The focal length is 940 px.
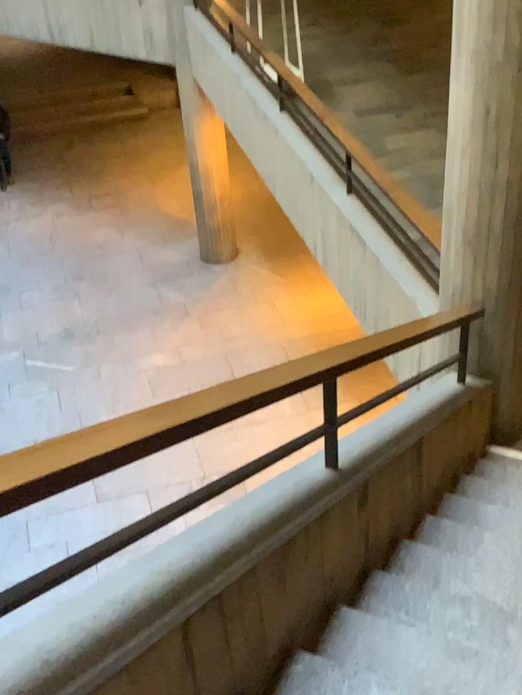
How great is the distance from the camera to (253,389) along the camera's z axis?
2375 mm

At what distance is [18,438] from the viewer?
1708 millimetres

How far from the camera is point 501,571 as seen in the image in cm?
349

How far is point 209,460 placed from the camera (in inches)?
88.4

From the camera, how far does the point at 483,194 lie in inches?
178

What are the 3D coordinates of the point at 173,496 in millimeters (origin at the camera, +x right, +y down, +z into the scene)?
(-197, 335, 2124)

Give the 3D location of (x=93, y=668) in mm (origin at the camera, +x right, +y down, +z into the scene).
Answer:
(-314, 603, 1765)

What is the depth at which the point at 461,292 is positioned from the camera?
473cm

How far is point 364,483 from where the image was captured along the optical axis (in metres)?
3.17

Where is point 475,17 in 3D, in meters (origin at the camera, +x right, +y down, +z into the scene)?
(0.93, -1.43, 4.09)

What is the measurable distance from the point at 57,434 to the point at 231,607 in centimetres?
83

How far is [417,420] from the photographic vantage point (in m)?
3.85

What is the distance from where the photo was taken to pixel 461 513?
4.10 m
